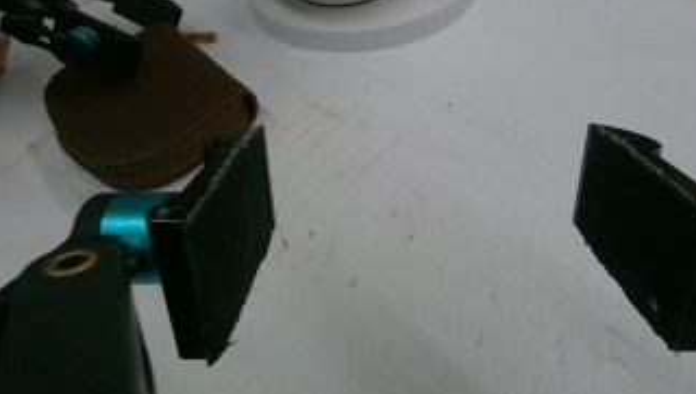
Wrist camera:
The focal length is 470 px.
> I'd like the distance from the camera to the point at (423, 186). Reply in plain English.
The camera sees the point at (423, 186) at a depth of 223 millimeters.
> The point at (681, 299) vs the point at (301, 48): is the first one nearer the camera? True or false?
true
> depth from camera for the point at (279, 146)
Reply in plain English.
From the lens, the point at (279, 146) is about 254 millimeters away.
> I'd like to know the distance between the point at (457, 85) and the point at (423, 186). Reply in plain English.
The vector from the point at (457, 85) to the point at (423, 186) has a length of 76 millimeters.
